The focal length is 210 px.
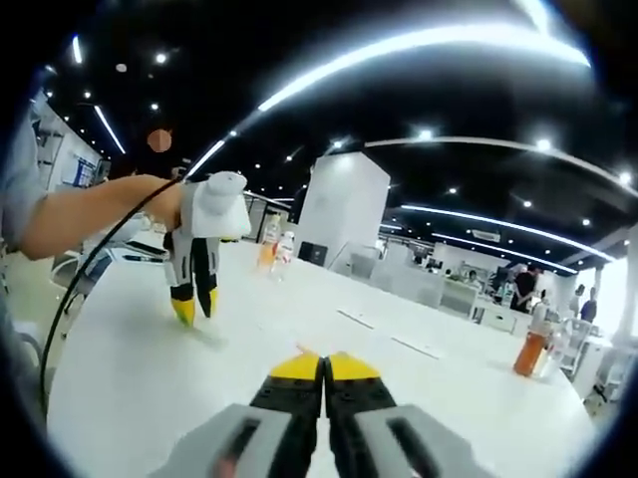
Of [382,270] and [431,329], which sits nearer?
[431,329]

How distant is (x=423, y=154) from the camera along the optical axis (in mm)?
2998

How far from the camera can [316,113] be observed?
105.28 inches

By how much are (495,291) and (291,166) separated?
5932 millimetres

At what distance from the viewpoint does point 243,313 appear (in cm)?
36.6

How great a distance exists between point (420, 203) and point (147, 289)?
5283 millimetres

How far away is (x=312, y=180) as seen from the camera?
3422mm

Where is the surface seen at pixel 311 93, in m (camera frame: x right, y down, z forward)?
(-0.131, -2.156, 2.249)

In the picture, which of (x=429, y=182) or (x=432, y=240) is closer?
(x=429, y=182)

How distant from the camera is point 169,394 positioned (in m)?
0.120

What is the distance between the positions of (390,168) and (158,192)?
4191 millimetres

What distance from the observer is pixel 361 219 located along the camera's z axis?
317.2cm

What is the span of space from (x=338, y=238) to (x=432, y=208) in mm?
3018

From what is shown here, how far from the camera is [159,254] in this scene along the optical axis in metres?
0.510

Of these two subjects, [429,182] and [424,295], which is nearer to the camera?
[424,295]

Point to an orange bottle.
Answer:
(529, 349)

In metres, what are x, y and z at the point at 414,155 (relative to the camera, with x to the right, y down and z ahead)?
(1.613, -1.668, 3.117)

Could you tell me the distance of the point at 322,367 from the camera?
0.311ft
